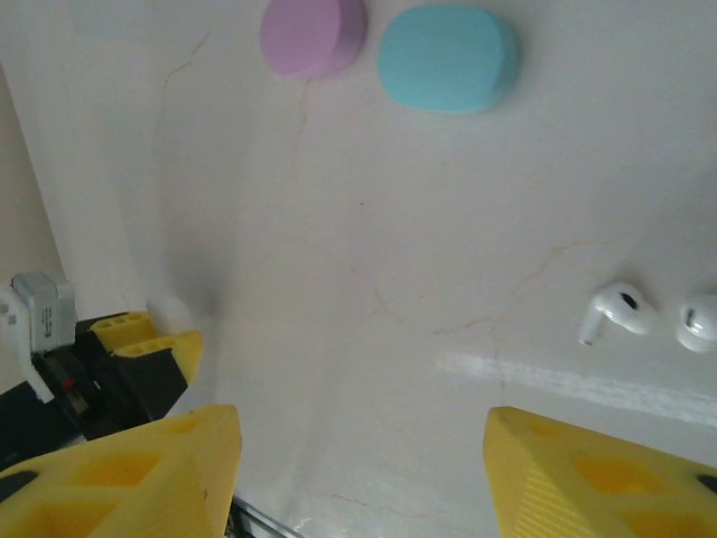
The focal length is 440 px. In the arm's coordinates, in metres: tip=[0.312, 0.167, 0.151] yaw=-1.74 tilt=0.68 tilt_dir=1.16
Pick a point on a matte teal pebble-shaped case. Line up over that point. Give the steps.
Matte teal pebble-shaped case: at (448, 58)
Where the gripper would land: (551, 272)
Gap right in the image ≈ -0.042 m
Gap up in the image ≈ 0.087 m
Image right, in the arm's axes = (cos(yaw), sin(yaw)) = (cos(-1.74), sin(-1.74)) = (-0.168, -0.986)
Image up, in the arm's axes = (-sin(yaw), cos(yaw)) = (0.986, -0.168)
Move = gap right × image right + gap up × image up = -0.042 × (-0.168, -0.986) + 0.087 × (0.986, -0.168) = (0.093, 0.027) m
Target = tip + move = (0.312, 0.167) + (0.093, 0.027) = (0.405, 0.194) m
Distance to move = √(0.093² + 0.027²) = 0.097 m
Lined up already (within 0.02 m)? 0.097 ≥ 0.02, so no
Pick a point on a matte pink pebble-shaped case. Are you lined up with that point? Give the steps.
Matte pink pebble-shaped case: at (312, 34)
Where the gripper would land: (551, 272)
Gap right in the image ≈ -0.118 m
Gap up in the image ≈ 0.106 m
Image right, in the arm's axes = (cos(yaw), sin(yaw)) = (cos(-1.74), sin(-1.74)) = (-0.168, -0.986)
Image up, in the arm's axes = (-sin(yaw), cos(yaw)) = (0.986, -0.168)
Move = gap right × image right + gap up × image up = -0.118 × (-0.168, -0.986) + 0.106 × (0.986, -0.168) = (0.124, 0.099) m
Target = tip + move = (0.312, 0.167) + (0.124, 0.099) = (0.436, 0.266) m
Distance to move = √(0.124² + 0.099²) = 0.159 m
Lined up (within 0.02 m)? 0.159 ≥ 0.02, so no
